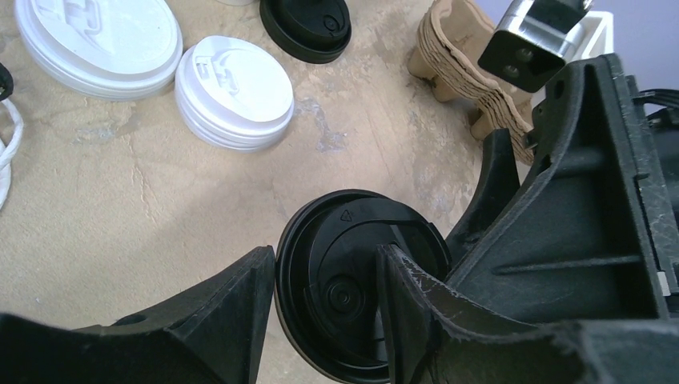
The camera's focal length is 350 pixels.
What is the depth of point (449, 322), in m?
0.069
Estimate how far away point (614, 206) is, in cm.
12.8
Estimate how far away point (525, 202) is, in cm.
13.3
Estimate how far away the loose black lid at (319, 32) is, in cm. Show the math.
Actual span ≈ 7.8 cm
Edge pixels: (267, 32), (351, 32)
Apparent span = 351 - 267 = 84 px
Depth = focal length · actual span / apparent span = 350 · 7.8 / 84 = 32.5 cm
